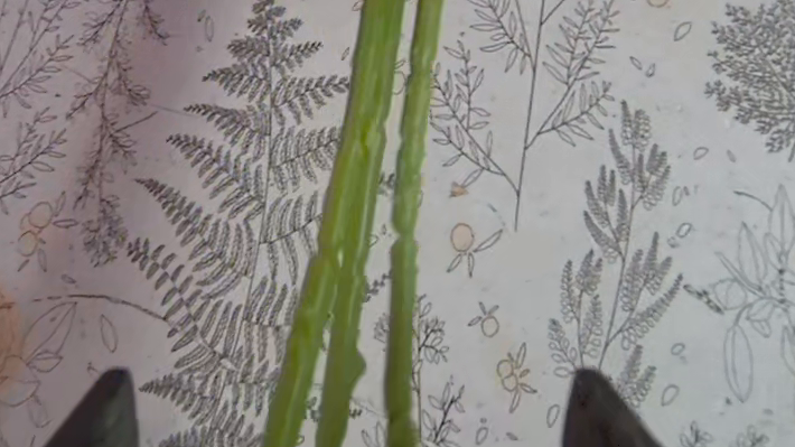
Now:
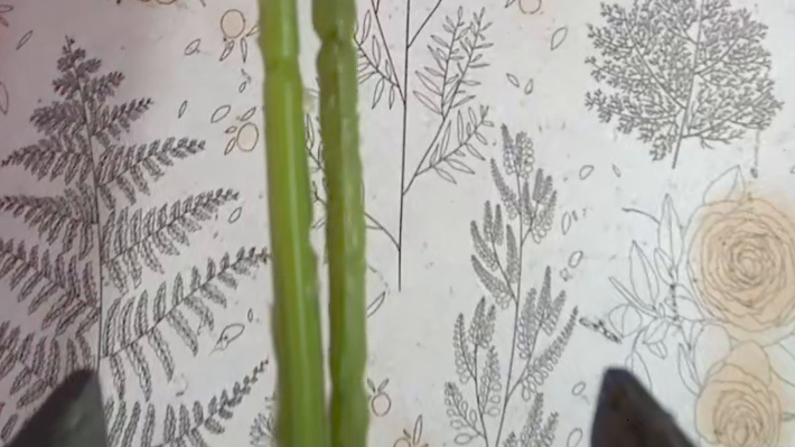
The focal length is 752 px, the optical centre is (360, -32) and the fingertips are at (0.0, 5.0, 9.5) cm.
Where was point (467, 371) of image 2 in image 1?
[571, 312]
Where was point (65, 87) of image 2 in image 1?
[256, 26]
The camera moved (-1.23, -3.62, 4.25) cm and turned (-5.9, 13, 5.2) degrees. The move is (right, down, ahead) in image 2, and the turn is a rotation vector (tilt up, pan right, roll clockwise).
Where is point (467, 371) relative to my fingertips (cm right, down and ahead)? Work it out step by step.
Match in image 1: (571, 312)
Lens distortion: small
Without the rotation = (571, 312) rotated by (5.9, -13, -5.2) degrees = (415, 200)
Parallax in y = 200 - 371 = -171 px
Pixels from centre = 200 - (-32) = 232 px
Depth = (focal length · move down - pixels from centre · move ahead) / parallax = (752 · (-3.62) - 232 · 4.25) / (-171) = (-2722.24 - 986) / (-171) = -3708.24 / (-171) = 21.7 cm
Right of the camera ≈ 3.1 cm
Down from the camera ≈ 10.9 cm
Offset = (right, down, depth) - fingertips = (3.1, 10.9, 21.7) - (0.0, 5.0, 9.5) = (3.1, 5.9, 12.2) cm
Between the fingers? no
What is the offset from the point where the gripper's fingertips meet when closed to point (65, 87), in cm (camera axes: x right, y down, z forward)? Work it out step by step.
Match in image 1: (256, 26)
Lens distortion: small
Without the rotation = (256, 26) rotated by (5.9, -13, -5.2) degrees = (77, -33)
Parallax in y = -33 - 87 = -120 px
Pixels from centre = -33 - (-32) = -1 px
Depth = (focal length · move down - pixels from centre · move ahead) / parallax = (752 · (-3.62) - (-1) · 4.25) / (-120) = (-2722.24 - (-4.25)) / (-120) = -2717.99 / (-120) = 22.6 cm
Right of the camera ≈ -8.9 cm
Down from the camera ≈ 3.4 cm
Offset = (right, down, depth) - fingertips = (-8.9, 3.4, 22.6) - (0.0, 5.0, 9.5) = (-8.9, -1.6, 13.1) cm
Between the fingers? no
